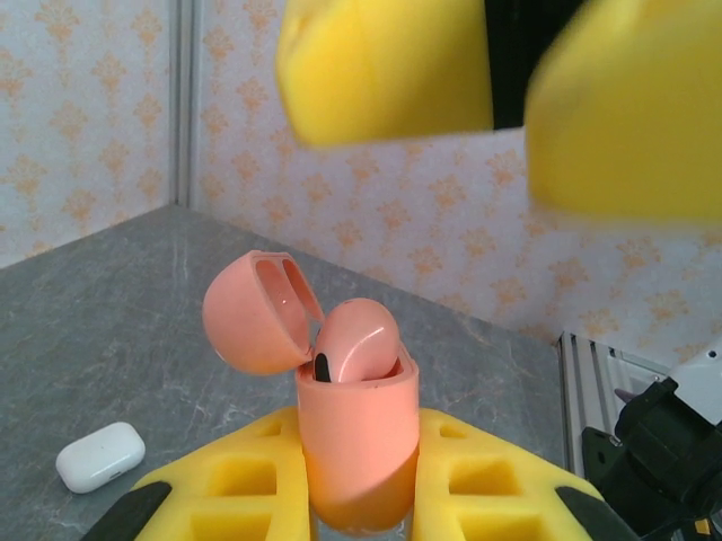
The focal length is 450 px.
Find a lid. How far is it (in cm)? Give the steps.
Pixel: (262, 309)
Edge pixels: (234, 262), (287, 369)
Apparent size = sqrt((287 - 234)**2 + (369 - 262)**2) = 119 px
Physical size ~ 1.9 cm
Distance from the camera = focal length * physical size / apparent size = 450 * 1.9 / 119 = 7.2 cm
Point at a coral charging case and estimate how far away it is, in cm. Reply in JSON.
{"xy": [359, 427], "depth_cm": 6.7}
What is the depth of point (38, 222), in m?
0.61
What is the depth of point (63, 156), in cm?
61.2
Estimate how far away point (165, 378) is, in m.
0.46
